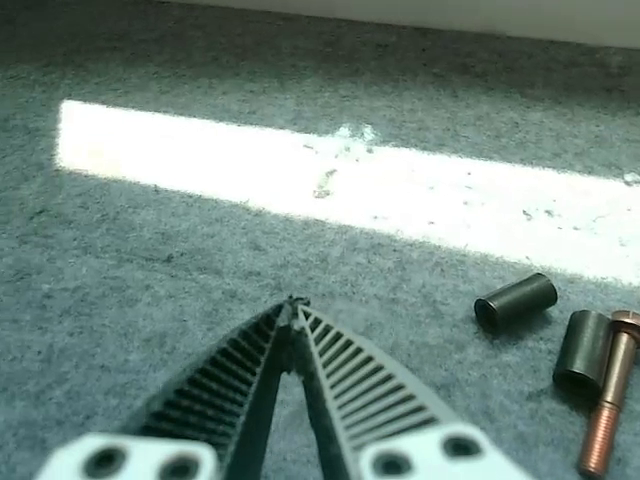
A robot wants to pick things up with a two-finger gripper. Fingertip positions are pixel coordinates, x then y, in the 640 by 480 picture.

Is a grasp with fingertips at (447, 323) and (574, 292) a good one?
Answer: Yes

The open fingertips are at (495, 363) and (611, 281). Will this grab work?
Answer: No

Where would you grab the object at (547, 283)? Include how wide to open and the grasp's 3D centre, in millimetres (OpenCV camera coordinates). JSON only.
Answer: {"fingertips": [[462, 318], [562, 298]], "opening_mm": 52, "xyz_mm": [93, 33, 217]}

